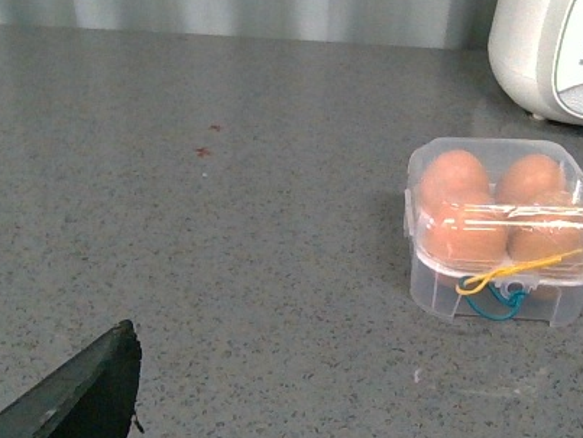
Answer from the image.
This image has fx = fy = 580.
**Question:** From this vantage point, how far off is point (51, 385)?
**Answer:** 0.082 m

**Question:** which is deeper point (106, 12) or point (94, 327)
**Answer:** point (106, 12)

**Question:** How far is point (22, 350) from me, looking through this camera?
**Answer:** 0.279 m

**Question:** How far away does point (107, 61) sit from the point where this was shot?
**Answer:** 0.656 m

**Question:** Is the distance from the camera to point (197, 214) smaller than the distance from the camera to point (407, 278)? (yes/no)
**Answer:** no

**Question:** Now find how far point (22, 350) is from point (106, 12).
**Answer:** 0.583 m

